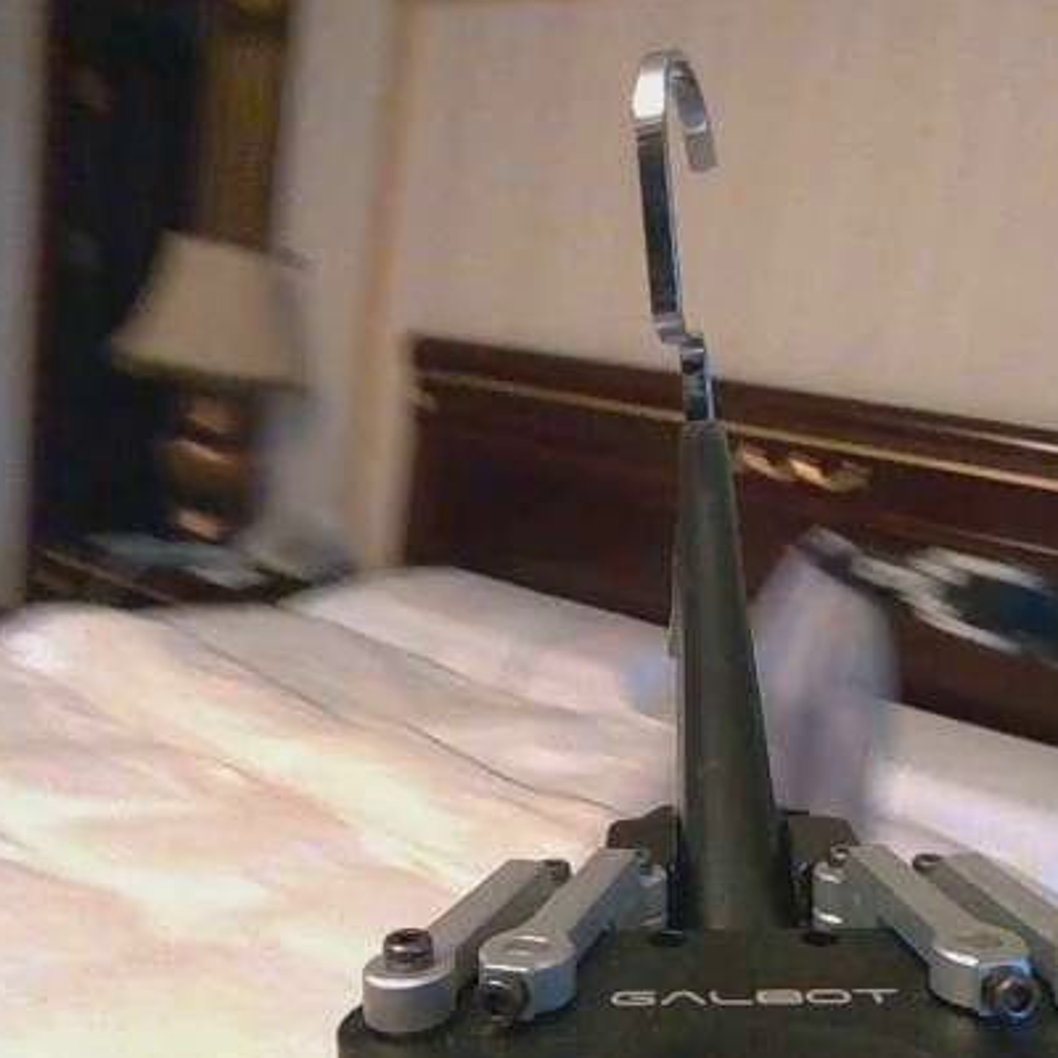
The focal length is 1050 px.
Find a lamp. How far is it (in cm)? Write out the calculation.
Pixel: (212, 324)
Opposite edges: (163, 470), (251, 248)
Apparent size = sqrt((251 - 163)^2 + (470 - 248)^2) = 239 px
True size: about 58.8 cm
Distance = focal length * true size / apparent size = 1050 * 58.8 / 239 = 258.3 cm
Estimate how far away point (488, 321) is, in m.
2.426
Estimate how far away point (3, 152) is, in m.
3.233
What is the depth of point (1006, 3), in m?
1.814
